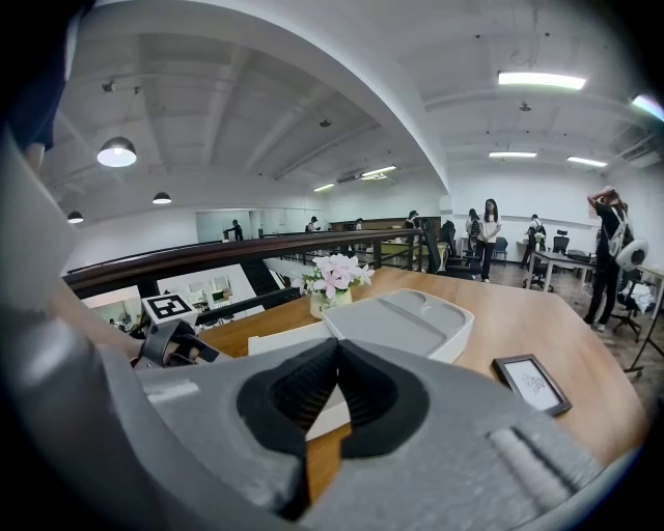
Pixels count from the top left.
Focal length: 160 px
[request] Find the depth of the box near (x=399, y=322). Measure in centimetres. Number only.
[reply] 27
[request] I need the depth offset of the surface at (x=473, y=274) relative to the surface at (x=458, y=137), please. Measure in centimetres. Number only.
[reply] -105
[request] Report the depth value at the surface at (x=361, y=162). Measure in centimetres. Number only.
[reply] 468
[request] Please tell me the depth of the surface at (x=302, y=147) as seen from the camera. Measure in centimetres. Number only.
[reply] 370
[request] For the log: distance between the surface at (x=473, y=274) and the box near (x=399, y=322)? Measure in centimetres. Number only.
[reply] 211
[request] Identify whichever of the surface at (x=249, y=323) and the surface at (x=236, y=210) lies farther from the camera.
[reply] surface at (x=236, y=210)
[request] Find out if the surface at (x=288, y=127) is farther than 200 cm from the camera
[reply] yes
